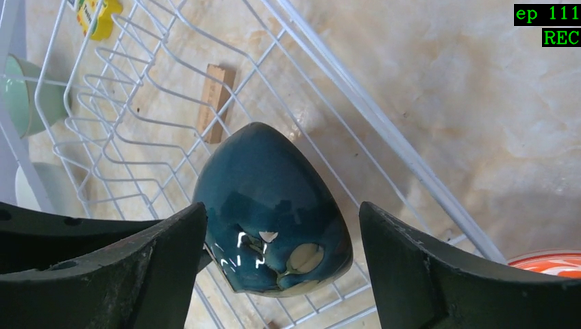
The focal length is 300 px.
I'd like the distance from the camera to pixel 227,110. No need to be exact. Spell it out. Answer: two hundred ninety-six millimetres
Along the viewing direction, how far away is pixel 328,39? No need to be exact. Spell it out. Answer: two hundred thirty-four millimetres
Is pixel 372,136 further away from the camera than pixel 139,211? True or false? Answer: false
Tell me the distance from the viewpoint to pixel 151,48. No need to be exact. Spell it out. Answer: three hundred forty-eight millimetres
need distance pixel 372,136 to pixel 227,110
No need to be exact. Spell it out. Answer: one hundred forty-eight millimetres
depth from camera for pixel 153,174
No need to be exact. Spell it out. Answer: three hundred seventy-eight millimetres
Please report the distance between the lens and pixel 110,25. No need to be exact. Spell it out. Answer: three hundred seventy-eight millimetres
